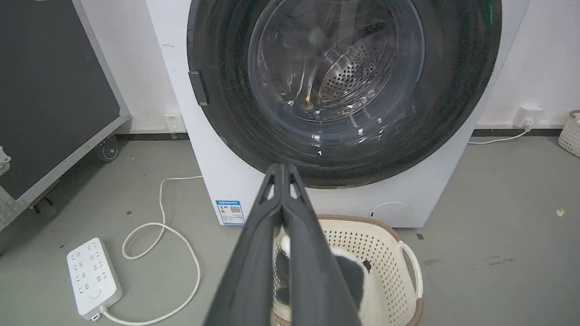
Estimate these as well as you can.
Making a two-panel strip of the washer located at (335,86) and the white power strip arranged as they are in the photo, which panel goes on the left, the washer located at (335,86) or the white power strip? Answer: the white power strip
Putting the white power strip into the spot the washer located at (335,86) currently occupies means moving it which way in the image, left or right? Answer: right
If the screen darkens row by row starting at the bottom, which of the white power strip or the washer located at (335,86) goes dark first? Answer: the white power strip
